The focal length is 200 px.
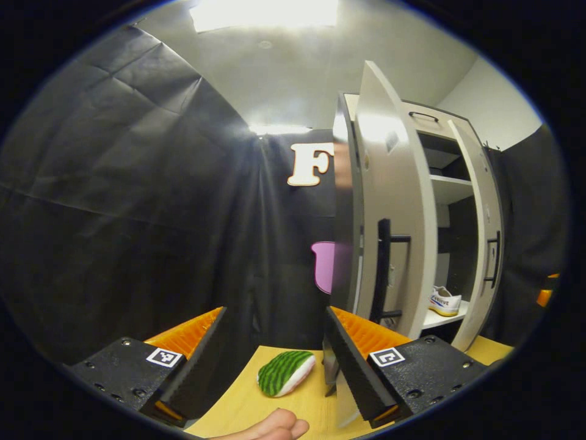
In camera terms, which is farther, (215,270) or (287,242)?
(287,242)

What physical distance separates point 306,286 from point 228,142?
0.862m

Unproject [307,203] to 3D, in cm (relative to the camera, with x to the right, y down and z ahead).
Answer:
(7.6, -9.6, 97.6)

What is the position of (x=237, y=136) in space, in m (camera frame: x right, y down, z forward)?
(-0.266, -0.466, 0.848)

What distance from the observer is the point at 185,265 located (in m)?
0.514

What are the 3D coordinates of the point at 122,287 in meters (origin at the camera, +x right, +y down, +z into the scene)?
(-0.374, 0.172, 0.284)

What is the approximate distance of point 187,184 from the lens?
53.4 centimetres

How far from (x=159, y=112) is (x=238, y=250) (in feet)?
2.347

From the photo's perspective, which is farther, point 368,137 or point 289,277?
point 289,277

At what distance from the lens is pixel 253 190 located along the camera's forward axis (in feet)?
3.278

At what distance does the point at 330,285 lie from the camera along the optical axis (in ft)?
2.866

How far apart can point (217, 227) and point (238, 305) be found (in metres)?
0.443

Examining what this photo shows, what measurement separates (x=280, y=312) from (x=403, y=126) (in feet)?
3.333

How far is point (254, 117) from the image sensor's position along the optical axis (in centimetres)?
97.4

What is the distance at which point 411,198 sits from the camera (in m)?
0.183

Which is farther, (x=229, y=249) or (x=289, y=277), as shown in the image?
(x=289, y=277)

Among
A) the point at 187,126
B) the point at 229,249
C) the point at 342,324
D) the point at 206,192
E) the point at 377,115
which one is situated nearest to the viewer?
the point at 342,324

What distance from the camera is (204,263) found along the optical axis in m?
0.609

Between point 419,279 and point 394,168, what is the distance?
0.523 ft

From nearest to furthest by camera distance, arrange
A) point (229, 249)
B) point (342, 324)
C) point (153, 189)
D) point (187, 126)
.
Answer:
point (342, 324) < point (153, 189) < point (187, 126) < point (229, 249)

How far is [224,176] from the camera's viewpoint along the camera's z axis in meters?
0.752

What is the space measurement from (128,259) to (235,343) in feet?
2.444

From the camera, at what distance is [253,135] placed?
3.413 ft
